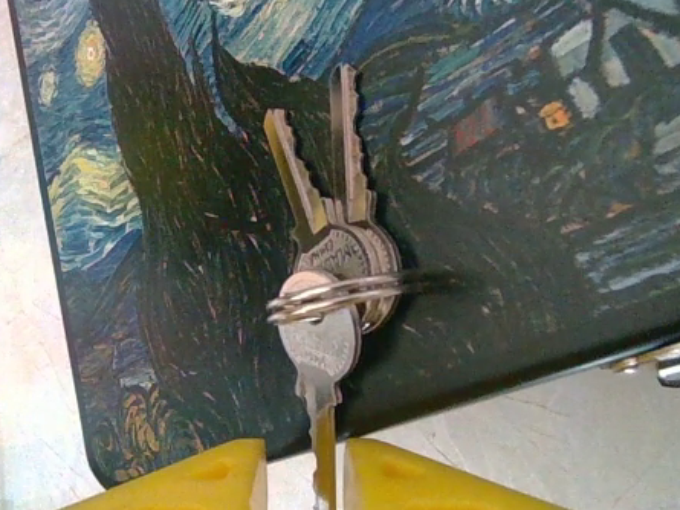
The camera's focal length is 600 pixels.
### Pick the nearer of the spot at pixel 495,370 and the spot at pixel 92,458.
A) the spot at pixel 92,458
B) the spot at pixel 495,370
B

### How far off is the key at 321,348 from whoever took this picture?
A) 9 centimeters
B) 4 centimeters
A

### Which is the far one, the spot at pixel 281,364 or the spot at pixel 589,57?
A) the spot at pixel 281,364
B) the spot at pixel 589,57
A

